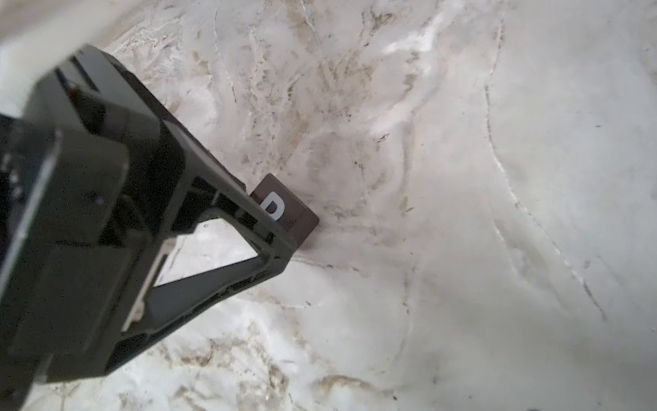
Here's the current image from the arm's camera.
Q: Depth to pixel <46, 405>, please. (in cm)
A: ~20.9 centimetres
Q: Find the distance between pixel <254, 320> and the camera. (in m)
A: ~0.183 metres
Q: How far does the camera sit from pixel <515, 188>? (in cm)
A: ~16.3 centimetres
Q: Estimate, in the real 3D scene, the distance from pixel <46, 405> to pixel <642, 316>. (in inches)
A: ~10.5 inches
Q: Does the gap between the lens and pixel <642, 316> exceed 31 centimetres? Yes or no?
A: No
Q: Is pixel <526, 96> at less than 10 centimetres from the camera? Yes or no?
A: No
